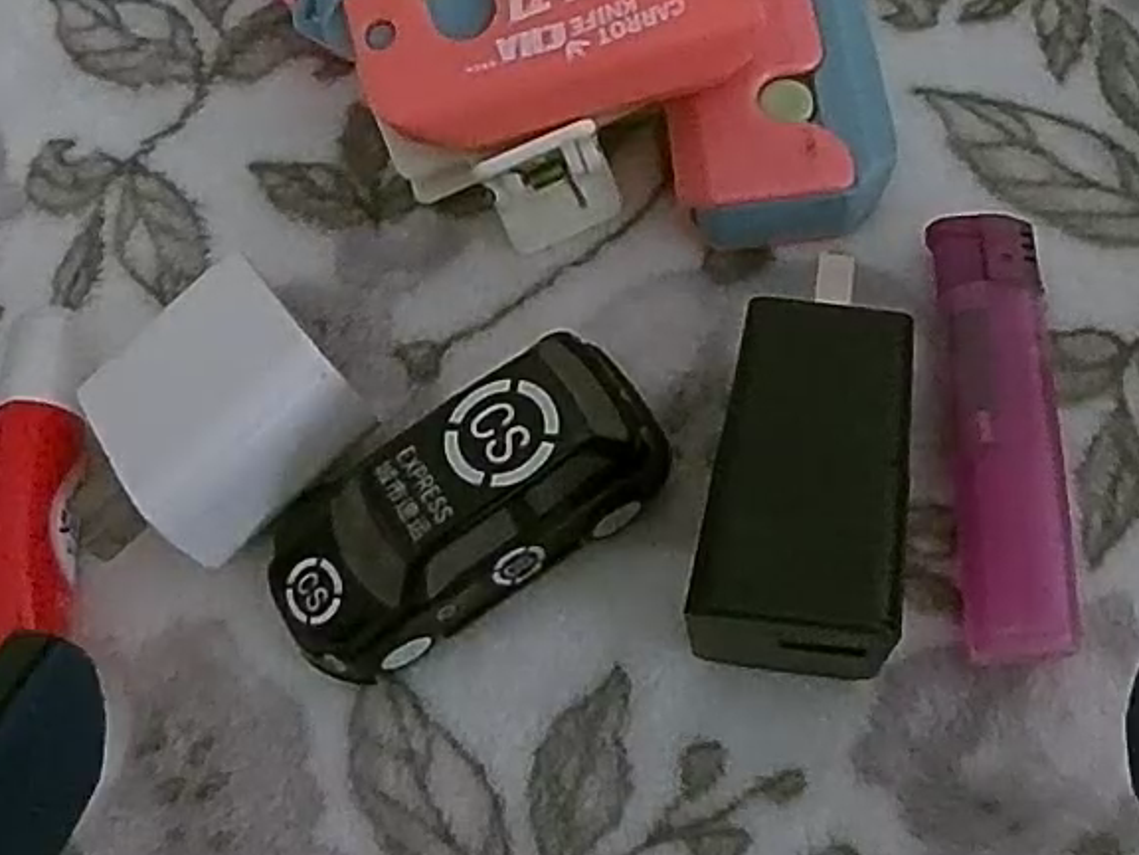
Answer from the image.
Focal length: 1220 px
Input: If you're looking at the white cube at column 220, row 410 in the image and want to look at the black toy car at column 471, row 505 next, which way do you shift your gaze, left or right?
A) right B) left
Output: A) right
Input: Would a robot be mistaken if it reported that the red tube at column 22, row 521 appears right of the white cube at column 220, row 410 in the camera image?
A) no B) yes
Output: B) yes
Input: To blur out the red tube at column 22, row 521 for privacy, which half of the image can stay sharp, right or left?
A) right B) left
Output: A) right
